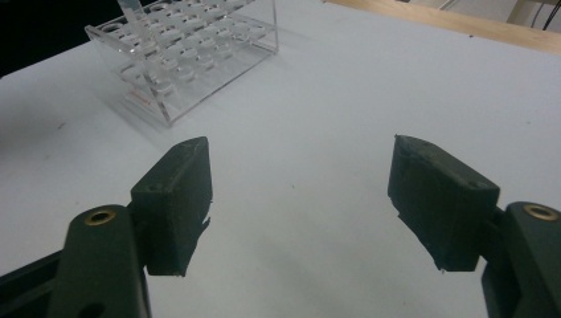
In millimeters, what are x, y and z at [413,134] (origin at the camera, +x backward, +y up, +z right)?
(-232, 20, 108)

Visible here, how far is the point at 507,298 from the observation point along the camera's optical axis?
60mm

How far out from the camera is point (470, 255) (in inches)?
2.91

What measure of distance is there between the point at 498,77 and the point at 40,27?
599mm

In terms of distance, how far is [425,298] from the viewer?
0.153 metres

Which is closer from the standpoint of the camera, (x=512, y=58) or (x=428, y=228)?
(x=428, y=228)

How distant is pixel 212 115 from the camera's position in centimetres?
26.5

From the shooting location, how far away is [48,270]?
0.062 metres

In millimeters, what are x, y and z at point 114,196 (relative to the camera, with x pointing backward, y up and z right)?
(-214, -28, -124)

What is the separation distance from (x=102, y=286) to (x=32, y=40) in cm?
54.0

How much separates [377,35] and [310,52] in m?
0.087

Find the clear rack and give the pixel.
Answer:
(184, 53)

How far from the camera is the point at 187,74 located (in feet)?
0.839

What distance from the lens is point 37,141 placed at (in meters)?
0.260

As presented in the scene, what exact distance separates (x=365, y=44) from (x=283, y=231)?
247mm

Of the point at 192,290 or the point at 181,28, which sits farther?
the point at 181,28

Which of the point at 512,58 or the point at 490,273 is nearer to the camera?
the point at 490,273

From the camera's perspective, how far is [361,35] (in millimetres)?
343
